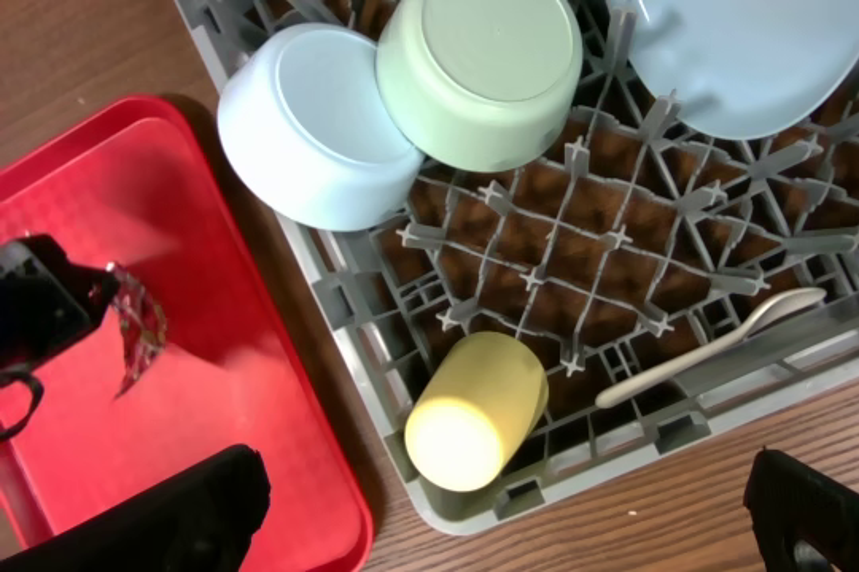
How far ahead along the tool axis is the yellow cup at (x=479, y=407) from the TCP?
14.7 cm.
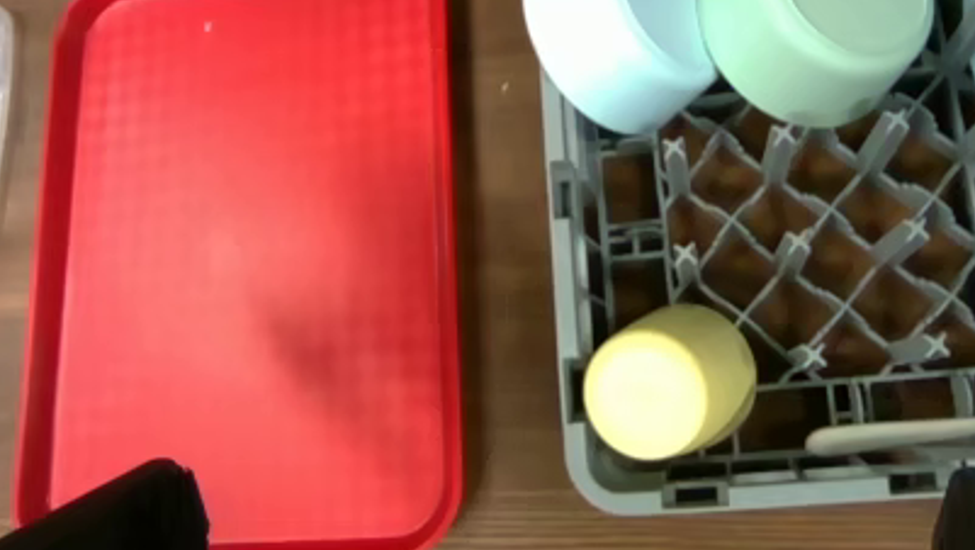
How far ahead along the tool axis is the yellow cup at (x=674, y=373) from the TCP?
21.2 cm.
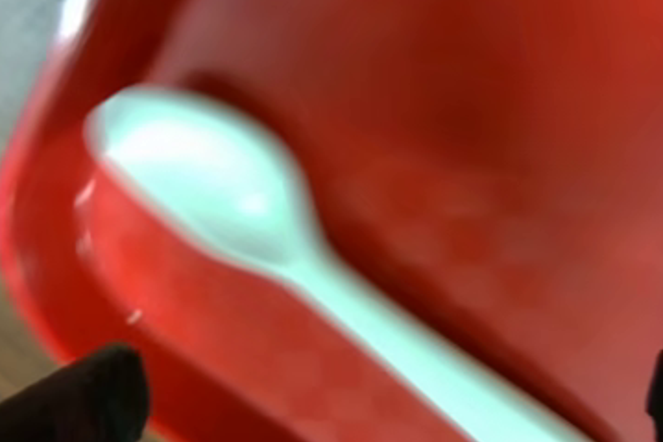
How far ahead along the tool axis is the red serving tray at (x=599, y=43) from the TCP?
4.4 cm.
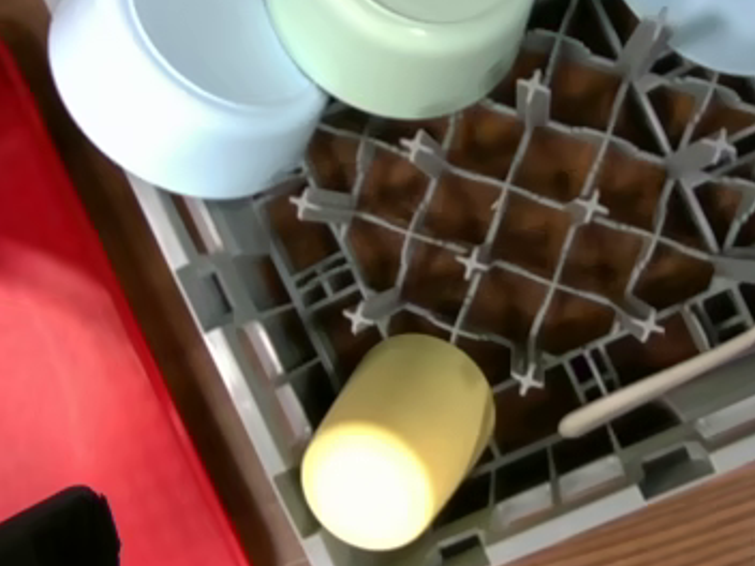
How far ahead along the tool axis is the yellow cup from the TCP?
14.7 cm.
